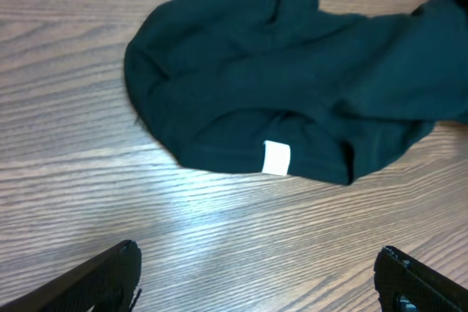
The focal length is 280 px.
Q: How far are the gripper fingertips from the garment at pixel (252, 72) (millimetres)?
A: 232 mm.
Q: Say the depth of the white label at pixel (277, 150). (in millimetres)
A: 292 mm.
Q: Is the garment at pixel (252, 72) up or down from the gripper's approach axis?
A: Up.
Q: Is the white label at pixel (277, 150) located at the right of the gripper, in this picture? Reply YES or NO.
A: YES.
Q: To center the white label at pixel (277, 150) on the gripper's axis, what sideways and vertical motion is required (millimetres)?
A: Right by 19 mm, down by 51 mm.
